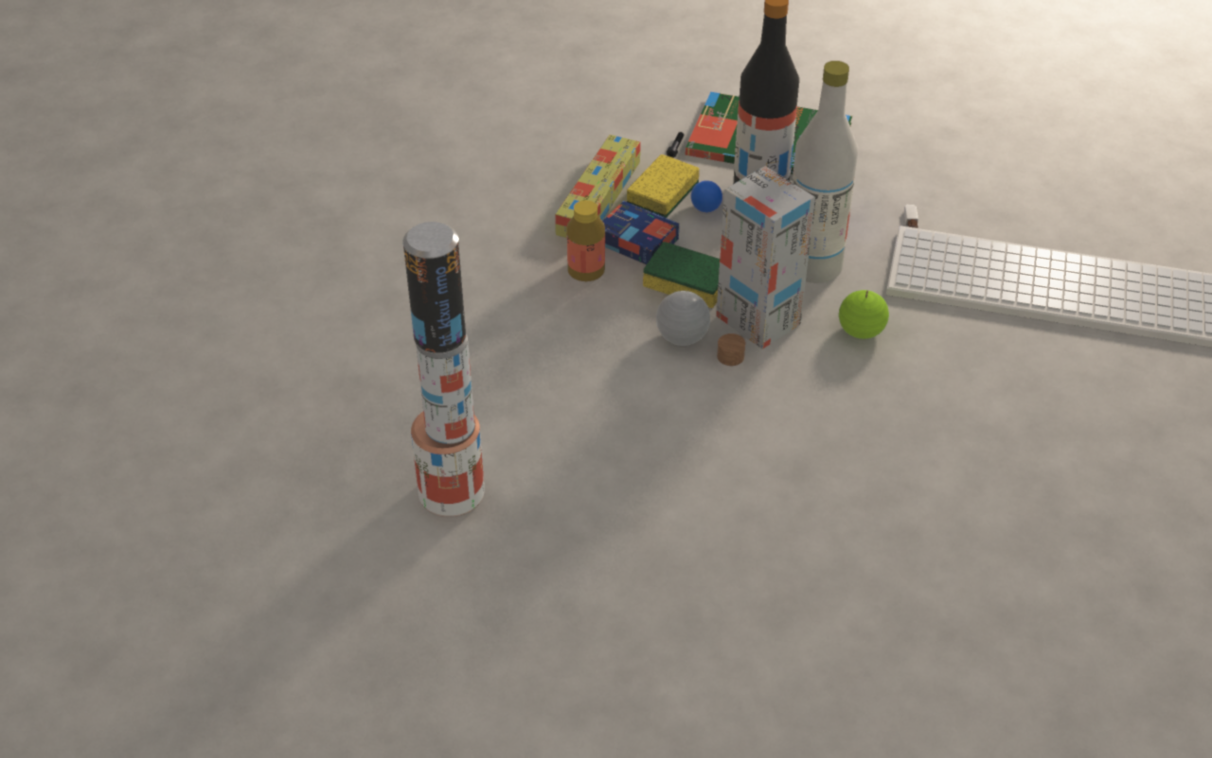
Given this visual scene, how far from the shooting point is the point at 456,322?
1610 mm

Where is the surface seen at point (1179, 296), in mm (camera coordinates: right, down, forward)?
(721, -104, 2038)

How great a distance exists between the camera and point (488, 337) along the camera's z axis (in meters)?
2.007

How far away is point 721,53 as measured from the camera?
245.8 cm

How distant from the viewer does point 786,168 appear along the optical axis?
2.153 metres

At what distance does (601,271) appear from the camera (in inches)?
82.07

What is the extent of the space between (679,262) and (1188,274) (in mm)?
651

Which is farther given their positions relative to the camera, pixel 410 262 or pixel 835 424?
pixel 835 424

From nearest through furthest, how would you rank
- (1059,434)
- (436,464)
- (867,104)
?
1. (436,464)
2. (1059,434)
3. (867,104)

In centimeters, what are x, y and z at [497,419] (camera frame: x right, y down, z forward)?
(-12.8, 4.7, 190.7)

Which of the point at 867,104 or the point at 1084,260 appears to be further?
the point at 867,104

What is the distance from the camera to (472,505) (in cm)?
179.7

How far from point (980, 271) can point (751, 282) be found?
332 millimetres

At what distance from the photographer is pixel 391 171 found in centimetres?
224.9

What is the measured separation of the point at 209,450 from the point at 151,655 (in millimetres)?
288

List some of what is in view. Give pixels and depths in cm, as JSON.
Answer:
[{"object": "cylinder", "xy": [731, 350], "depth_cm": 195.8}, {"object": "sponge", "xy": [683, 272], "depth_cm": 205.0}]

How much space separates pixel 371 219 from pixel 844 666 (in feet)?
3.001

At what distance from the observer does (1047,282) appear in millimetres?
2060
